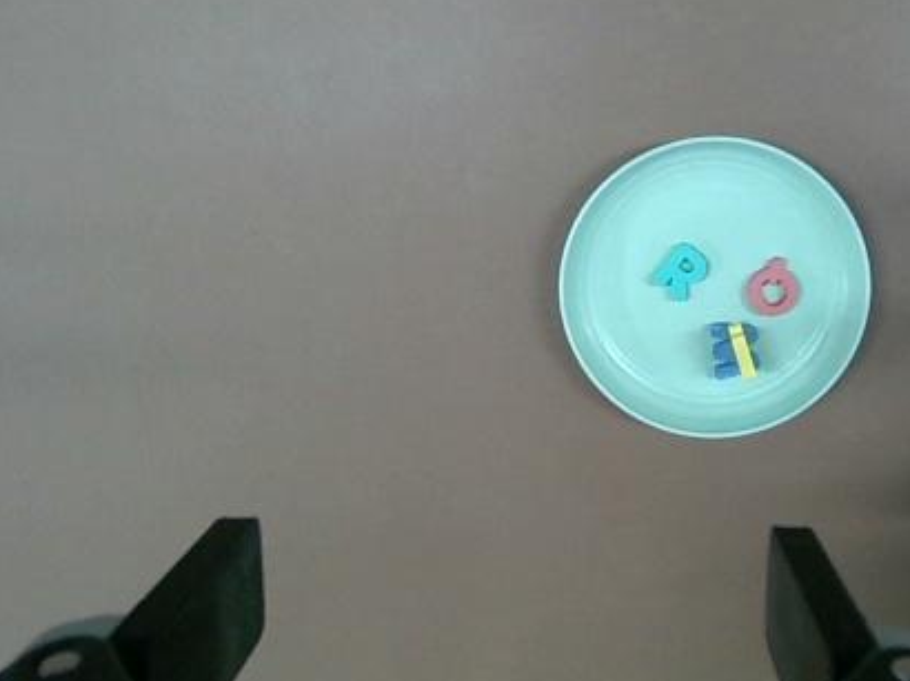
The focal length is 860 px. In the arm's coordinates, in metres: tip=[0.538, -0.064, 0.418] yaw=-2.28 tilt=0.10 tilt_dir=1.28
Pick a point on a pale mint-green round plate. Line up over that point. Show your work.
Pale mint-green round plate: at (609, 347)
Going straight down, the gripper lands at: (612, 256)
Error right in the image ≈ -0.003 m
Error up in the image ≈ -0.062 m
Image right, in the arm's axes = (cos(yaw), sin(yaw)) = (cos(-2.28), sin(-2.28)) = (-0.651, -0.759)
Image up, in the arm's axes = (-sin(yaw), cos(yaw)) = (0.759, -0.651)
Move = error right * image right + error up * image up = -0.003 * (-0.651, -0.759) + (-0.062) * (0.759, -0.651) = (-0.045, 0.043) m
New position = tip + move = (0.538, -0.064) + (-0.045, 0.043) = (0.493, -0.021) m
Distance to move = sqrt((-0.045)^2 + 0.043^2) = 0.062 m
Lined up already (within 0.02 m)? 0.062 >= 0.02, so no
